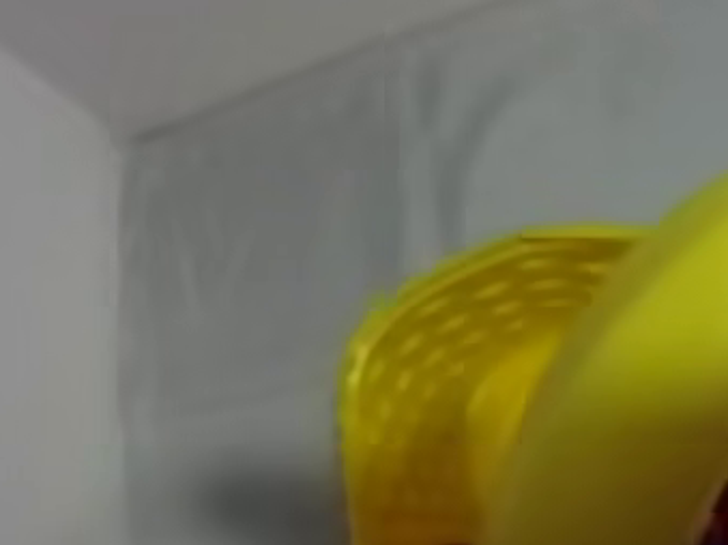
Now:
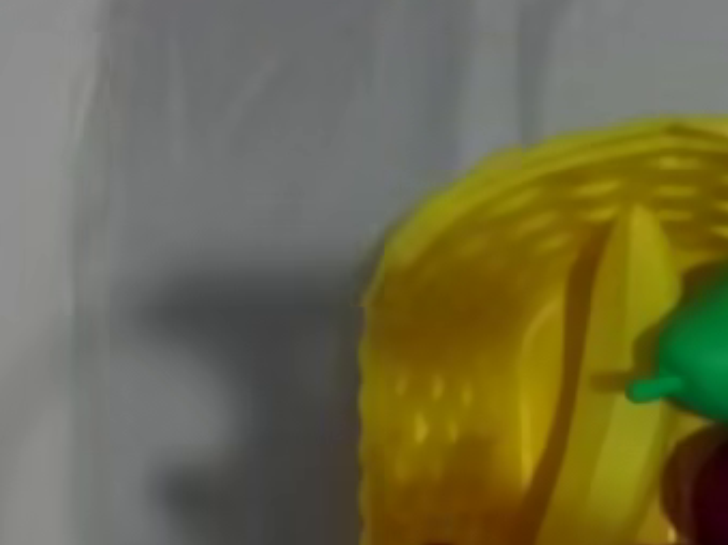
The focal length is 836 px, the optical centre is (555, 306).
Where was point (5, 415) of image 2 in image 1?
[83, 525]
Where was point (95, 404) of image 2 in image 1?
[154, 514]
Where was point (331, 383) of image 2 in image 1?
[334, 470]
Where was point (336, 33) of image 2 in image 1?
[306, 209]
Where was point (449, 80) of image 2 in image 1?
[393, 233]
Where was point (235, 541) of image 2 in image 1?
out of view
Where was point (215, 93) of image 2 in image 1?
[222, 265]
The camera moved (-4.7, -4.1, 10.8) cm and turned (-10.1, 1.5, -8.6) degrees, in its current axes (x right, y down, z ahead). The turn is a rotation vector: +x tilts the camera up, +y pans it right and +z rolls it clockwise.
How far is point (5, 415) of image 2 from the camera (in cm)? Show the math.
Match in image 1: (83, 525)
Lens distortion: too large to triangulate
Estimated depth ≈ 33.2 cm
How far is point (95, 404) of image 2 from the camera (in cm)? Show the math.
Match in image 1: (154, 514)
Lens distortion: too large to triangulate
Estimated depth ≈ 36.8 cm
